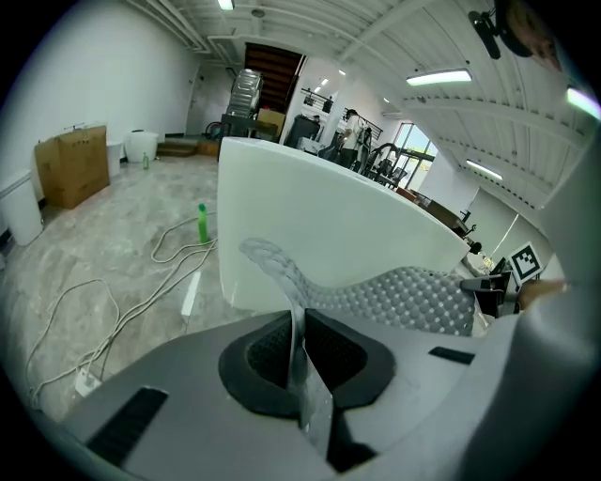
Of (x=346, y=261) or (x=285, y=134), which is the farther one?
(x=285, y=134)

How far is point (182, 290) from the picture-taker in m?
0.462

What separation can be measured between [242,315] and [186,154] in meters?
3.089

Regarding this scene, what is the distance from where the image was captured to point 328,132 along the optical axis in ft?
8.331

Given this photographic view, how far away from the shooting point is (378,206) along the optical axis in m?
0.310

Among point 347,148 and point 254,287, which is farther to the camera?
point 347,148

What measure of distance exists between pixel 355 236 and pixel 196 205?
1166 mm

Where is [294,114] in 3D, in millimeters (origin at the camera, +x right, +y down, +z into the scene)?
(-145, -2815, 2567)

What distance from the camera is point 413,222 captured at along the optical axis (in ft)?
1.182

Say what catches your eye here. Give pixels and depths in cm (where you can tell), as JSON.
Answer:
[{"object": "mat", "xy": [395, 295]}, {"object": "tub", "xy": [319, 217], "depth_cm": 30.8}, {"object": "green bottle", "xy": [201, 223], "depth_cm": 62.6}]

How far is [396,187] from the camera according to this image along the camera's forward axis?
3784 millimetres

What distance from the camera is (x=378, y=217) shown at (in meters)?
0.330

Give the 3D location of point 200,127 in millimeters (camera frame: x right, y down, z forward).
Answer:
(-3032, -3394, 3067)

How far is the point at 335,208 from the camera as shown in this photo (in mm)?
298

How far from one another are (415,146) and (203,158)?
8786mm

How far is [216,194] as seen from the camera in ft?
3.877

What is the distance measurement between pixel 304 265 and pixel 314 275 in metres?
0.061

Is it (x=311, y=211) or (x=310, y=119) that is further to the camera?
(x=310, y=119)
